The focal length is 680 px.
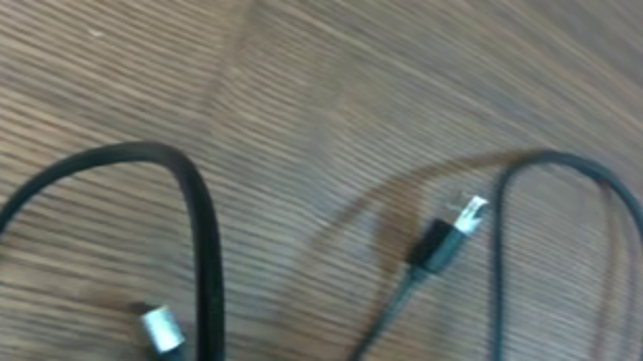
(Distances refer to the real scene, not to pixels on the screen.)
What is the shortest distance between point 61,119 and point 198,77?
0.131 feet

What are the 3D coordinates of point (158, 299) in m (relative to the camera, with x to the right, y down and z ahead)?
(-0.044, 0.032, 0.176)

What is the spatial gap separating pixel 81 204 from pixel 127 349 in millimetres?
41

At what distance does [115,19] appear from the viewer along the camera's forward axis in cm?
16.8

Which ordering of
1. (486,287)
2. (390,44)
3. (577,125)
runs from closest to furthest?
1. (390,44)
2. (486,287)
3. (577,125)

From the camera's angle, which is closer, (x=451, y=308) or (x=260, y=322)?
(x=260, y=322)

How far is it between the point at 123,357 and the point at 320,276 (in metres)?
0.07

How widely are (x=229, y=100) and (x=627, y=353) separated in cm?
22.1

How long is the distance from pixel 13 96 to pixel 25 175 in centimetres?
1.9

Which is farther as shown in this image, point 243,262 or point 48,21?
point 243,262

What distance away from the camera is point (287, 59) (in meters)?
0.20

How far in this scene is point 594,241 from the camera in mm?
292

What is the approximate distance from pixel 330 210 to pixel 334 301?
2.9cm

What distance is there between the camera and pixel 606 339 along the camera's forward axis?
0.30 meters

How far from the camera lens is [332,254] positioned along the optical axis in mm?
212

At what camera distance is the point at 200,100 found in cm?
18.3

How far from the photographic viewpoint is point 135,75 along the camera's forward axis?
17.2 cm

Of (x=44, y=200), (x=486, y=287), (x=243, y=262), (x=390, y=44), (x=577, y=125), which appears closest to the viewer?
(x=44, y=200)

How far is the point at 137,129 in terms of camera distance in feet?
0.56

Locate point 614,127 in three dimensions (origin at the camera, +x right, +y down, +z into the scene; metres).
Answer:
(0.117, -0.021, 0.298)

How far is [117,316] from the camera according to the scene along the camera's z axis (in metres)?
0.17

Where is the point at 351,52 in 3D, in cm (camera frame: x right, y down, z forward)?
(0.8, -3.9, 21.5)

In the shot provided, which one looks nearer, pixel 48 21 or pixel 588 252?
pixel 48 21
